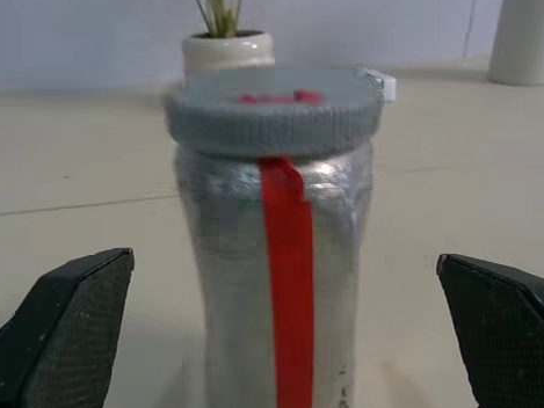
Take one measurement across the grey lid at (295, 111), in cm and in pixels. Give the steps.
True span: about 4.2 cm
Opposite edges: (167, 114), (379, 110)
Span in pixels = sqrt((379 - 167)^2 + (114 - 110)^2) = 212 px
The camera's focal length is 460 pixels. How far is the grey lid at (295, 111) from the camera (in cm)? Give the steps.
Depth = focal length * true span / span in pixels = 460 * 4.2 / 212 = 9.1 cm
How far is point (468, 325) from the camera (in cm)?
8.9
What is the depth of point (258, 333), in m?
0.102
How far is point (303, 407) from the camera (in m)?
0.114
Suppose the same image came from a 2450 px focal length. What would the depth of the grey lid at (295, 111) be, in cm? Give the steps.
Depth = focal length * true span / span in pixels = 2450 * 4.2 / 212 = 48.5 cm
